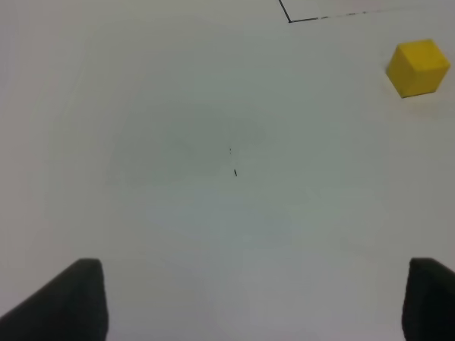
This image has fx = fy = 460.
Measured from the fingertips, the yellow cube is 37.7 cm away.
